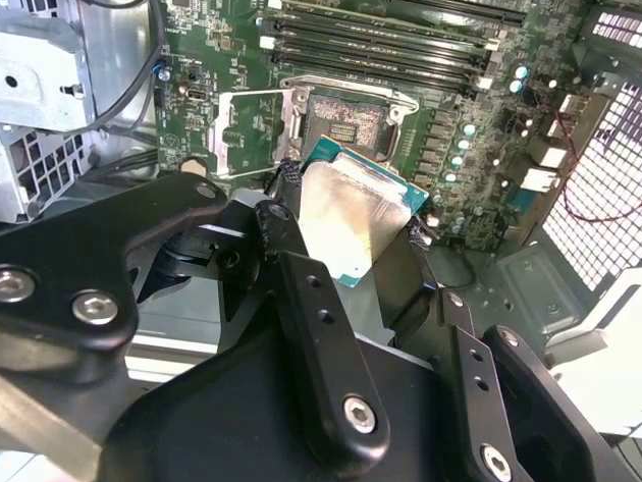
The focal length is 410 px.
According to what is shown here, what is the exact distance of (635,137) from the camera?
0.236 m

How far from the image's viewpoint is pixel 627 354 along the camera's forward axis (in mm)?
243

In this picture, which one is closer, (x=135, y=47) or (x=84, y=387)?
(x=84, y=387)

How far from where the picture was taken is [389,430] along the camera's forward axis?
2.68 inches

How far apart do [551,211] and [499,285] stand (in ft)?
0.222

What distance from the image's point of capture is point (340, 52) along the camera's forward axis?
0.275 metres

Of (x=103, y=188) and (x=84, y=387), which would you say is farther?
(x=103, y=188)

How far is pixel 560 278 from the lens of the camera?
0.912 ft

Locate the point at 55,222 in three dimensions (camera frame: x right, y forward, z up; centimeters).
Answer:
(-4.8, 7.2, 0.3)

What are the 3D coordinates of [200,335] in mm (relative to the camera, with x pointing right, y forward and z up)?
(-71, 238, -56)

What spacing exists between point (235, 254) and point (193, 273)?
0.012m

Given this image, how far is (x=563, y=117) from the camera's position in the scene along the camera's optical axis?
28.5cm

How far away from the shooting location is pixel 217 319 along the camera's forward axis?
0.253 meters

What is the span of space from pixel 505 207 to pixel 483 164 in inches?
1.92

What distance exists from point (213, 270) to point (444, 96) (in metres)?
0.246

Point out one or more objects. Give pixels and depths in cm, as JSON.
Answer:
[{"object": "cpu cover", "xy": [252, 132], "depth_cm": 31.1}]

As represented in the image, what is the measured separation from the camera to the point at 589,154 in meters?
0.272

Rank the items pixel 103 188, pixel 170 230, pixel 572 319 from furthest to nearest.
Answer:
pixel 103 188 → pixel 572 319 → pixel 170 230
